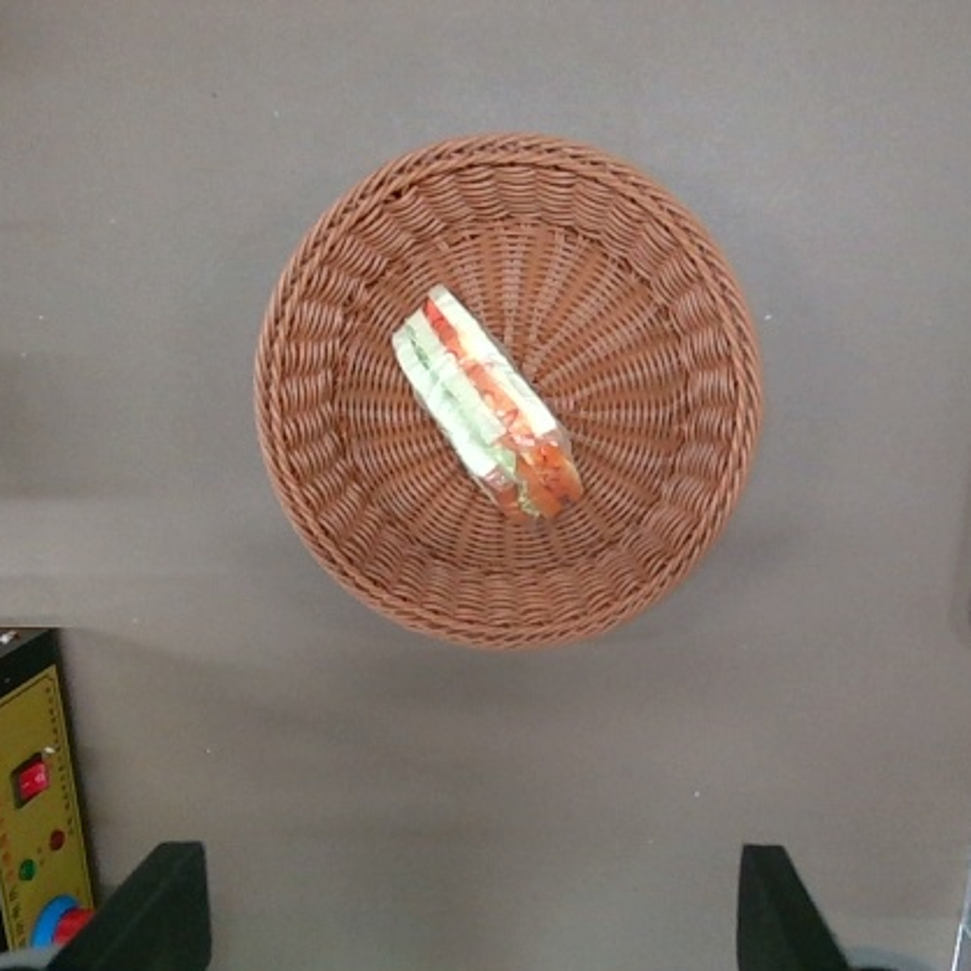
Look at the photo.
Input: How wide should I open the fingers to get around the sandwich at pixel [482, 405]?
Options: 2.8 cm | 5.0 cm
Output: 5.0 cm
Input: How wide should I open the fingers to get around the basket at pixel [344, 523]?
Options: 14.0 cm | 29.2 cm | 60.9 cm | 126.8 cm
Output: 29.2 cm
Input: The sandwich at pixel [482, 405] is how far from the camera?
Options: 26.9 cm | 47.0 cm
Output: 47.0 cm
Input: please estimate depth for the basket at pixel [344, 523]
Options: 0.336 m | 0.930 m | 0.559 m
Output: 0.559 m
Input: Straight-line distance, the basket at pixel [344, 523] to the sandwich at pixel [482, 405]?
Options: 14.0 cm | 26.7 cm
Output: 14.0 cm
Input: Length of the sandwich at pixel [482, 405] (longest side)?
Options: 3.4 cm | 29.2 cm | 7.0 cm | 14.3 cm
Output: 14.3 cm
